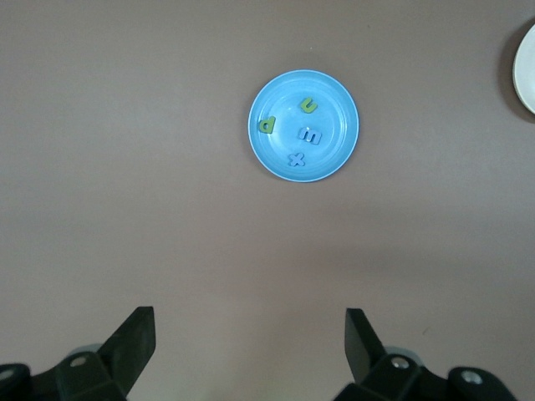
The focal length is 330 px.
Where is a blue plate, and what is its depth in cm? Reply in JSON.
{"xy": [303, 116], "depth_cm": 60.2}
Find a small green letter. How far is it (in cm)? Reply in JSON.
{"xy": [266, 124], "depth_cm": 60.0}
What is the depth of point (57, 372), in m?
0.101
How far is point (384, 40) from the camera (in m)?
0.586
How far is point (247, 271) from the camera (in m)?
0.650
